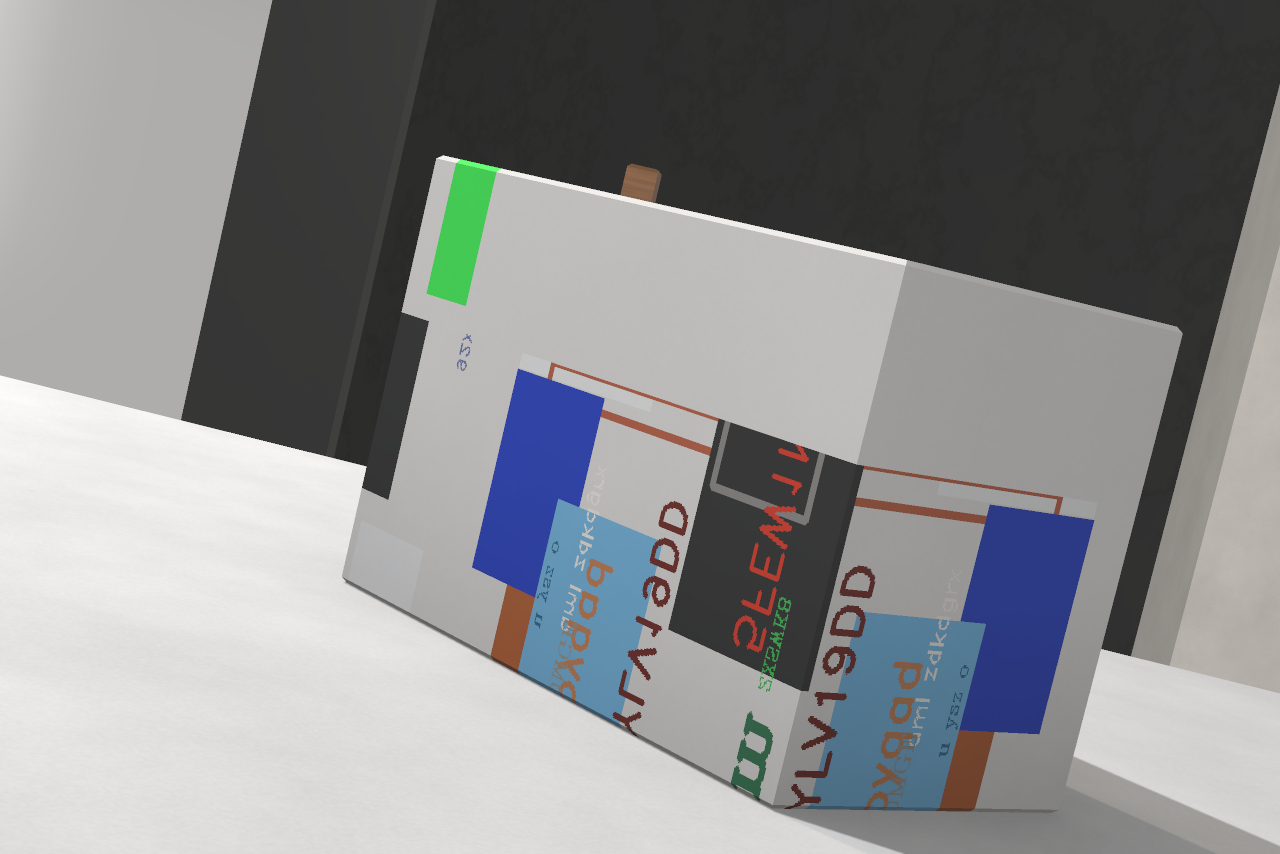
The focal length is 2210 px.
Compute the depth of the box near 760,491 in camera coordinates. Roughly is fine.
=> Around 0.3 m
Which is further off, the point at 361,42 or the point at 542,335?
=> The point at 361,42
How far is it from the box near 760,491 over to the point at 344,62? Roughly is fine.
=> Around 3.2 m
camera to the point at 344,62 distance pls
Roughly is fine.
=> Around 3.4 m
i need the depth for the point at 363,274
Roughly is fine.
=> Around 3.4 m
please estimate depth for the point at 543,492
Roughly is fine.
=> Around 0.4 m
